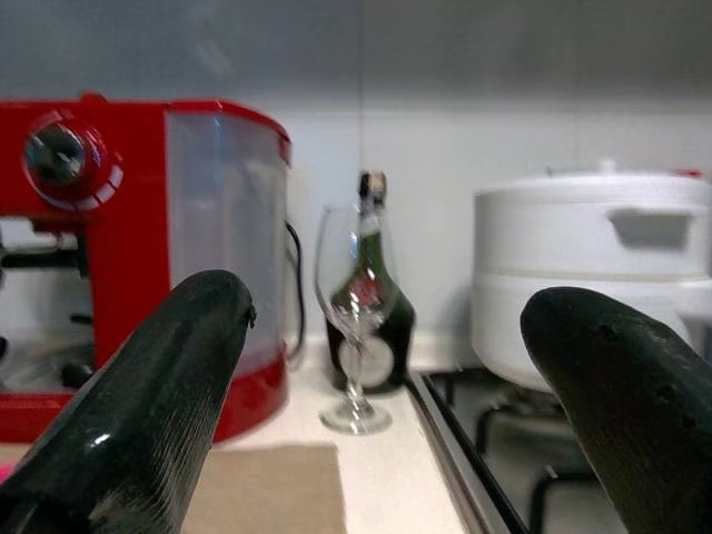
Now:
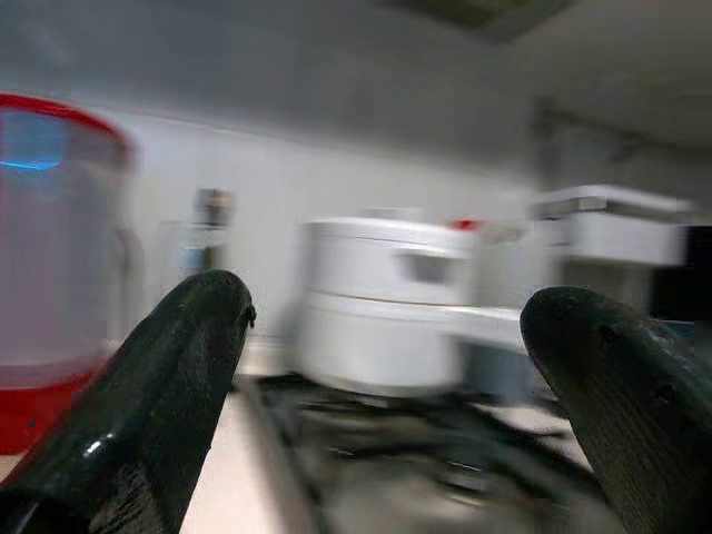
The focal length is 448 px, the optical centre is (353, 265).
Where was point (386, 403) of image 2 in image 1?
hidden
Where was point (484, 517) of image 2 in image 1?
out of view
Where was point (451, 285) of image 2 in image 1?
[684, 250]
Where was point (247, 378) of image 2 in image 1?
[418, 373]
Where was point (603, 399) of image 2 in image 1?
on the gripper
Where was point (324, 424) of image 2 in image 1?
[515, 428]
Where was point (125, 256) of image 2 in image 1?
[294, 250]
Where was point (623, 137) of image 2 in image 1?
out of view
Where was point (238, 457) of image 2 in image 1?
[417, 463]
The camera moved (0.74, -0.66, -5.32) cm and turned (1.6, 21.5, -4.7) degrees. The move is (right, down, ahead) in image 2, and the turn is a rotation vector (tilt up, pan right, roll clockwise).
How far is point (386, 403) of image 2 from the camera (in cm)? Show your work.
In image 1: hidden, so can't triangulate
Depth ≈ 44.7 cm
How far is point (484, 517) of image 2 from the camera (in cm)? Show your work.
In image 1: out of view, so can't triangulate
Depth ≈ 28.8 cm
